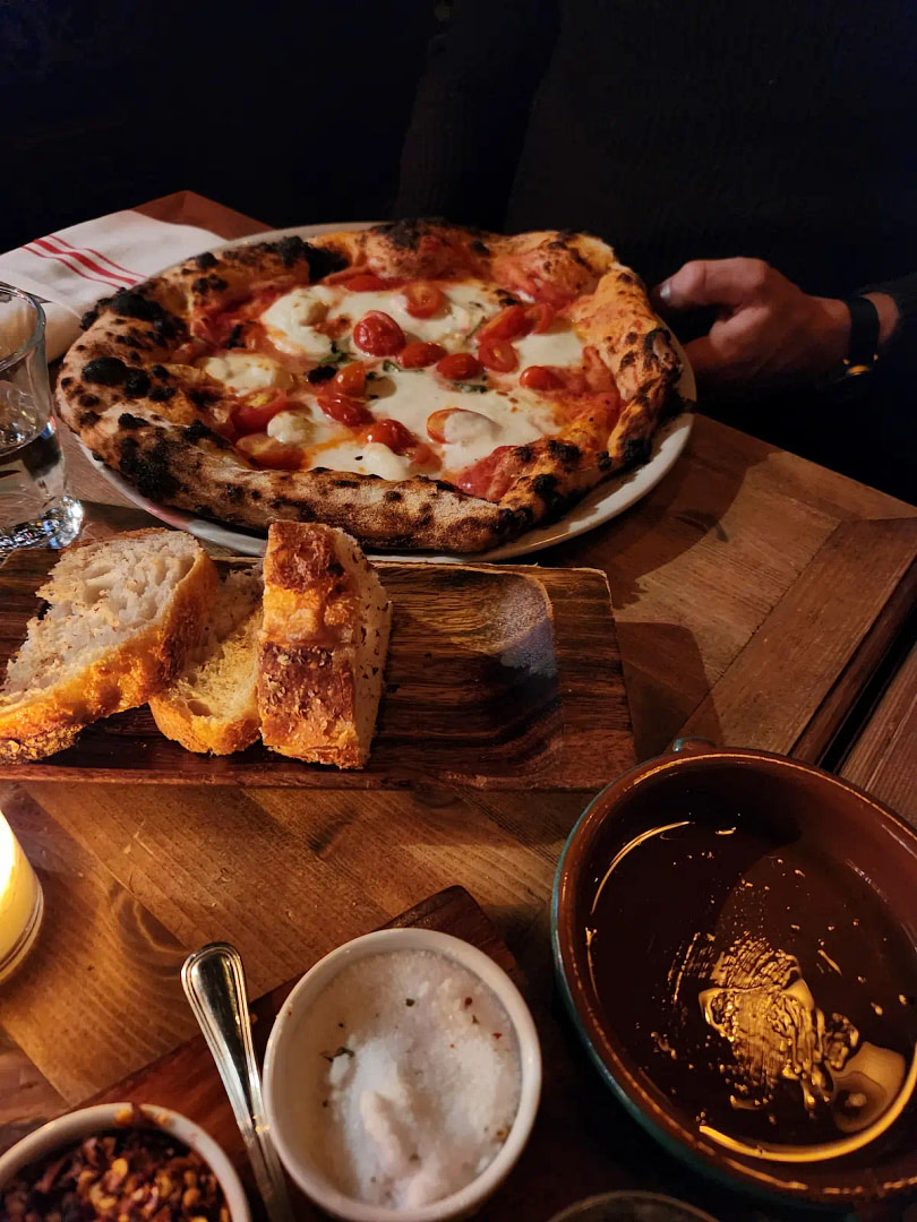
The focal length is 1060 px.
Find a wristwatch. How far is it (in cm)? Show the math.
Position in the image: (860, 337)
Endpoints: (857, 377), (864, 297)
Size in pixels = sqrt((864 - 857)**2 + (377 - 297)**2) = 80 px
Actual size ~ 4.8 cm
Distance = focal length * actual size / size in pixels = 1060 * 4.8 / 80 = 63.6 cm
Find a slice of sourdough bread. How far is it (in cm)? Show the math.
Position in the image: (319, 644)
Endpoints: (317, 524), (324, 762)
Size in pixels = sqrt((324 - 317)**2 + (762 - 524)**2) = 238 px
Actual size ~ 8.4 cm
Distance = focal length * actual size / size in pixels = 1060 * 8.4 / 238 = 37.4 cm
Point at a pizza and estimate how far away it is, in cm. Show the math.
Position in the image: (378, 381)
Endpoints: (60, 392), (676, 371)
Size in pixels = sqrt((676 - 60)**2 + (392 - 371)**2) = 616 px
Actual size ~ 31.2 cm
Distance = focal length * actual size / size in pixels = 1060 * 31.2 / 616 = 53.7 cm
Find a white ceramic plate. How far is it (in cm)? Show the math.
Position in the image: (529, 544)
Endpoints: (88, 456), (660, 475)
Size in pixels = sqrt((660 - 88)**2 + (475 - 456)**2) = 572 px
Actual size ~ 25.3 cm
Distance = focal length * actual size / size in pixels = 1060 * 25.3 / 572 = 46.9 cm
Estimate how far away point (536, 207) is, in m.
0.77
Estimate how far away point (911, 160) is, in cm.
64.2
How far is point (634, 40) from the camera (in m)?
0.68
